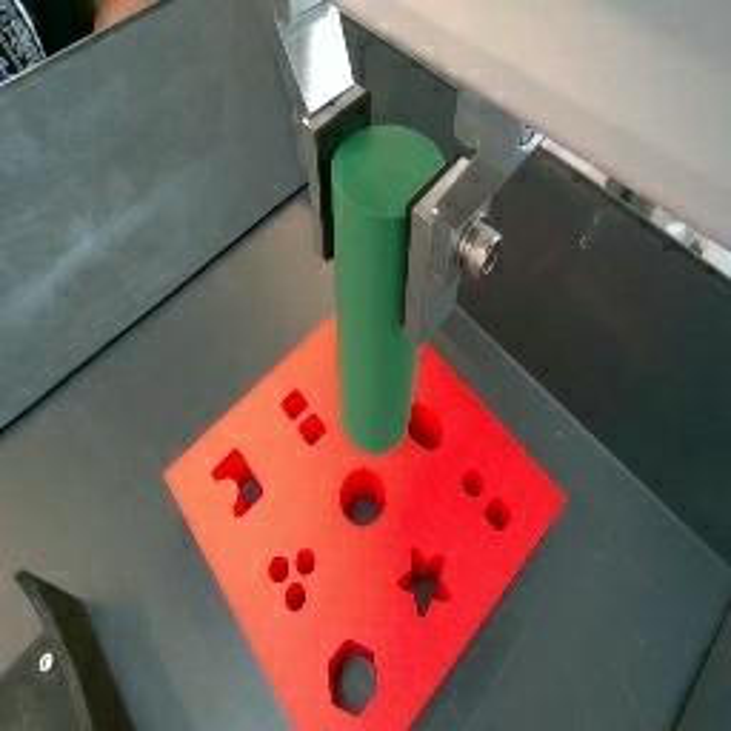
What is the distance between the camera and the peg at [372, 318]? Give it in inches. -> Approximately 5.4in.
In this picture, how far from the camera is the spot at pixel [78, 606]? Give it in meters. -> About 0.357m.
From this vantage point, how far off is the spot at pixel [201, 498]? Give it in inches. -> Maybe 13.9in.
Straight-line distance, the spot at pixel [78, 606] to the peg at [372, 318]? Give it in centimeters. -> Straight line: 35.5cm.
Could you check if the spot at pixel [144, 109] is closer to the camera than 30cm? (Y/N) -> N
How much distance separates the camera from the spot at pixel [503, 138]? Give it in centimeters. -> Its depth is about 10.1cm.
